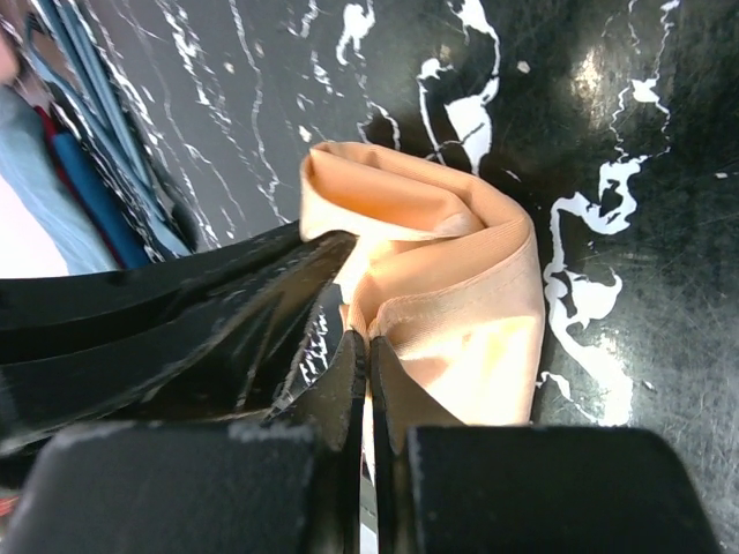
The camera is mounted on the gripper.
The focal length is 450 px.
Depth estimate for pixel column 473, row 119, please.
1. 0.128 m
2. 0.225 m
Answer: 1.
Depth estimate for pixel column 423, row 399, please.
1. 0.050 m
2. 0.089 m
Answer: 2.
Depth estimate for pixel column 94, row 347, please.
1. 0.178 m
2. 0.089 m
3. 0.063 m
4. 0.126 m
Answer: 4.
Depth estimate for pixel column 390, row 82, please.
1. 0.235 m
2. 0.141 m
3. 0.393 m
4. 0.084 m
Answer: 2.
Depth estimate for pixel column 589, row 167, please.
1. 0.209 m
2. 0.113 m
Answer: 2.
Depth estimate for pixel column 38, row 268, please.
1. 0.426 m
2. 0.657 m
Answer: 2.
